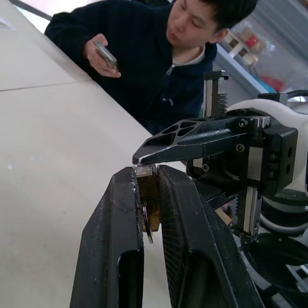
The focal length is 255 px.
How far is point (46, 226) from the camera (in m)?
0.226
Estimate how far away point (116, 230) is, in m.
0.063
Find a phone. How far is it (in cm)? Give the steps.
Pixel: (105, 55)
Edge pixels: (94, 42), (117, 66)
Apparent size = √((117 - 94)² + (66 - 42)²) = 33 px
Real size ≈ 8.8 cm
Distance = focal length · real size / apparent size = 255 · 8.8 / 33 = 68.0 cm
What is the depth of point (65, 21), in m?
0.778
